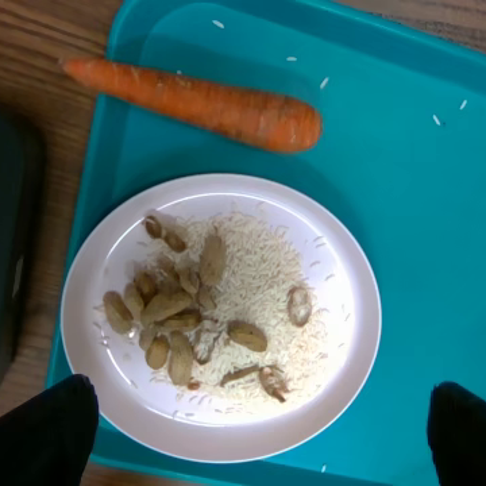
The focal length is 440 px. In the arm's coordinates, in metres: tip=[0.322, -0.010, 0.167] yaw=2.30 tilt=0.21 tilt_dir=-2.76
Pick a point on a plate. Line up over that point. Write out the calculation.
Plate: pixel (184, 424)
Spot straight below the gripper: (243, 229)
Offset right in the picture ~ -0.039 m
Offset up in the picture ~ -0.133 m
Picture right, in the arm's axes = (cos(yaw), sin(yaw)) = (cos(2.30), sin(2.30)) = (-0.666, 0.746)
Picture up, in the arm's axes = (-sin(yaw), cos(yaw)) = (-0.746, -0.666)
Move = offset right * picture right + offset up * picture up = -0.039 * (-0.666, 0.746) + (-0.133) * (-0.746, -0.666) = (0.125, 0.059) m
Goal = tip + move = (0.322, -0.010) + (0.125, 0.059) = (0.447, 0.049) m
Length of the move = sqrt(0.125**2 + 0.059**2) = 0.138 m
Lined up to begin with (within 0.02 m)? 0.138 >= 0.02, so no
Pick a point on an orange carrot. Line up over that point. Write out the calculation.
Orange carrot: pixel (265, 119)
Spot straight below the gripper: (243, 229)
Offset right in the picture ~ 0.011 m
Offset up in the picture ~ 0.061 m
Picture right, in the arm's axes = (cos(yaw), sin(yaw)) = (cos(2.30), sin(2.30)) = (-0.666, 0.746)
Picture up, in the arm's axes = (-sin(yaw), cos(yaw)) = (-0.746, -0.666)
Move = offset right * picture right + offset up * picture up = 0.011 * (-0.666, 0.746) + 0.061 * (-0.746, -0.666) = (-0.053, -0.032) m
Goal = tip + move = (0.322, -0.010) + (-0.053, -0.032) = (0.269, -0.042) m
Length of the move = sqrt((-0.053)**2 + (-0.032)**2) = 0.062 m
Lined up to begin with (within 0.02 m)? 0.062 >= 0.02, so no
